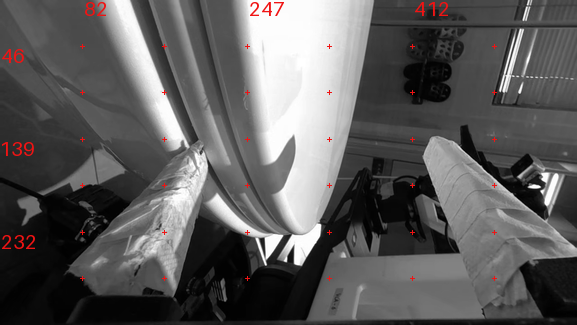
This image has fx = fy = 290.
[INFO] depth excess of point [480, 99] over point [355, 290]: 103.1 centimetres
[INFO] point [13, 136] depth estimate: 39.8 centimetres
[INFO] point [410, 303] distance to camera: 34.3 centimetres
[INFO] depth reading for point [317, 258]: 44.0 centimetres
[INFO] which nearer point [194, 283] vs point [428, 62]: point [194, 283]
